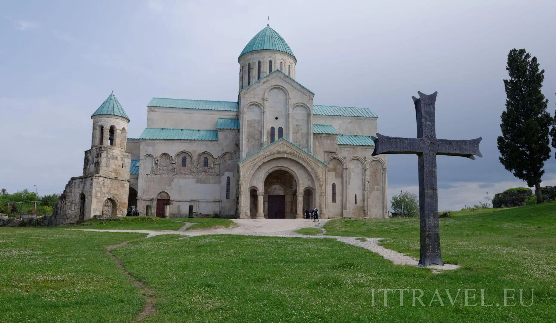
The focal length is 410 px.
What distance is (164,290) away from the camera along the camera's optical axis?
8.45 metres

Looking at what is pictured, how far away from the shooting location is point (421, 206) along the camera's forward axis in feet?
38.2

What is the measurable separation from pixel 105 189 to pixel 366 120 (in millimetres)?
26383

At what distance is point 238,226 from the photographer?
28906 mm

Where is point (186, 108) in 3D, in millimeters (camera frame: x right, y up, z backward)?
(-9157, 5299, -41562)

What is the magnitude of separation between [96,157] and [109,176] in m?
1.71

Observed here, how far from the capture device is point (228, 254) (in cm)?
1332

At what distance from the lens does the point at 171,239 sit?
19125mm

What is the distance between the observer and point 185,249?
48.3 ft

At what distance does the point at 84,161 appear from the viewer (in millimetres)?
33188

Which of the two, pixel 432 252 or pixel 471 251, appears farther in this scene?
pixel 471 251

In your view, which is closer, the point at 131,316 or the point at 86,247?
the point at 131,316

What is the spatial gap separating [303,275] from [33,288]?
5543 millimetres

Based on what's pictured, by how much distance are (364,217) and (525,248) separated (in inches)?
955

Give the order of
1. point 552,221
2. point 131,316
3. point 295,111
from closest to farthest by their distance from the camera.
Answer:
point 131,316 → point 552,221 → point 295,111

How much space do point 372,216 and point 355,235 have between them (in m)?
17.4

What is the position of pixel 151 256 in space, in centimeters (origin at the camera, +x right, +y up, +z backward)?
(-392, -295, -1284)

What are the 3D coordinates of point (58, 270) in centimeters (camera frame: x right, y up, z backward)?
(-528, -263, -995)

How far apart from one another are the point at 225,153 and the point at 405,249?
2627cm

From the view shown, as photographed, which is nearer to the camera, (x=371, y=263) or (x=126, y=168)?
(x=371, y=263)

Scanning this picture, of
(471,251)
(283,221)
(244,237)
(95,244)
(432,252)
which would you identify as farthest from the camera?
(283,221)

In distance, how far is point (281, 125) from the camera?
37.3m

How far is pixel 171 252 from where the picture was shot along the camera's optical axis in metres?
13.9
